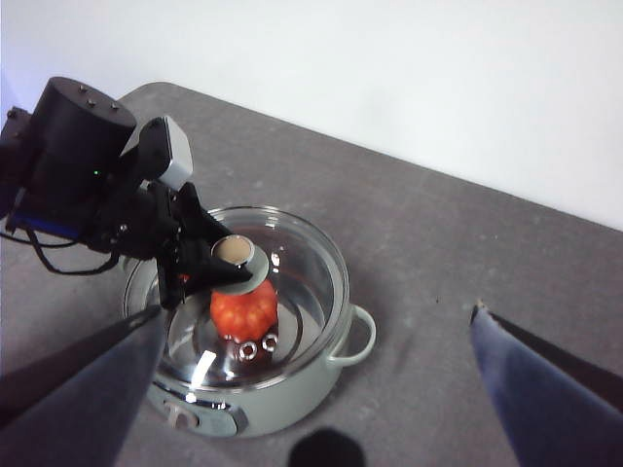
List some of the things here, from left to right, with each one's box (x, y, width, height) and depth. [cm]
- light green electric pot: [123, 207, 253, 230]; 40.6 cm
- red tomato: [210, 279, 67, 64]; 49.0 cm
- silver metal ring: [238, 341, 19, 20]; 51.8 cm
- silver metal ring: [262, 333, 16, 20]; 52.4 cm

